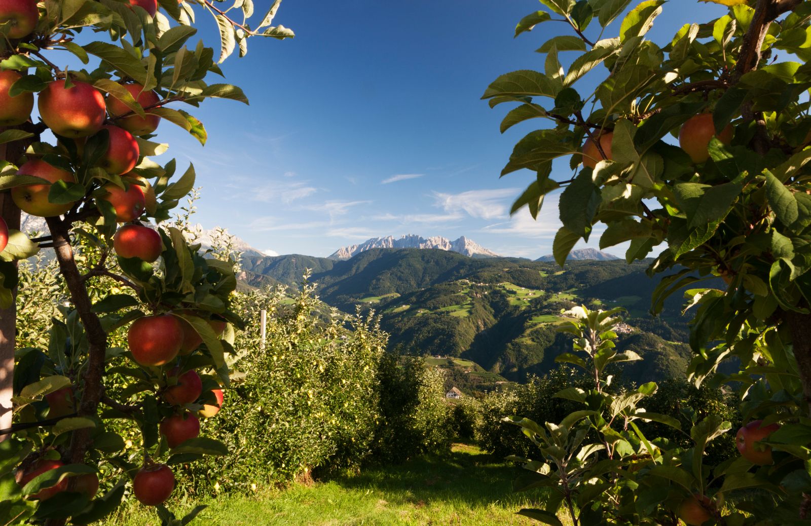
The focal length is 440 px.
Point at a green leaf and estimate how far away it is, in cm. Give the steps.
Position in the image: (522, 85)
Opposite edges: (487, 86), (558, 84)
Span in the image = sqrt((558 - 487)**2 + (86 - 84)**2) = 71 px
Actual span ~ 8.3 cm
Depth = focal length * actual span / span in the image = 440 * 8.3 / 71 = 51.4 cm
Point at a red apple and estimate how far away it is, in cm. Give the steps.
Position in the image: (72, 109)
Opposite edges: (39, 100), (104, 117)
Span in the image = sqrt((104 - 39)**2 + (117 - 100)**2) = 67 px
Actual span ~ 7.8 cm
Depth = focal length * actual span / span in the image = 440 * 7.8 / 67 = 51.2 cm
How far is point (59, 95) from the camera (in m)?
0.510
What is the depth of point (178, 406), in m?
0.570
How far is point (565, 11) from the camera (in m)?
0.537
